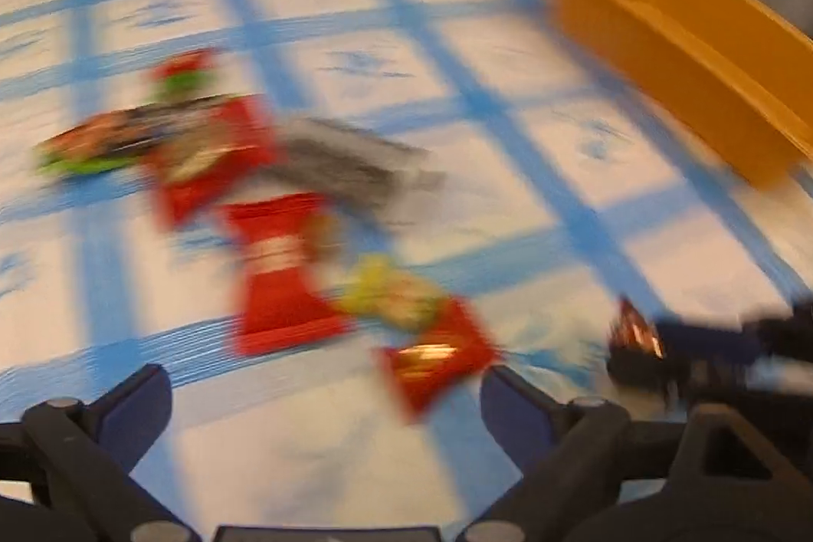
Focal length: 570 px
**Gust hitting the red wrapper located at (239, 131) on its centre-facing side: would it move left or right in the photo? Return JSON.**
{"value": "left"}

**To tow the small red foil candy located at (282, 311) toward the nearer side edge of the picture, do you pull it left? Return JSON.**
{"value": "yes"}

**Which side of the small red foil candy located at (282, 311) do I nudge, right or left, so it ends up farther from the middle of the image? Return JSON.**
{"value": "right"}

